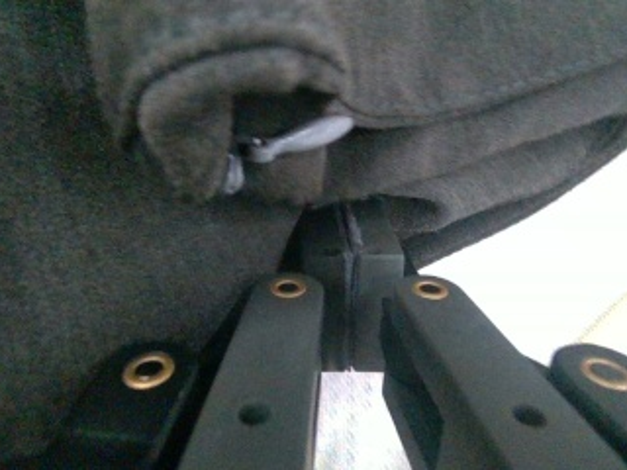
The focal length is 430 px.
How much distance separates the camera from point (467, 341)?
about 63 mm
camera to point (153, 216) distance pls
about 92 mm
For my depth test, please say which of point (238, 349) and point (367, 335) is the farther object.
point (367, 335)
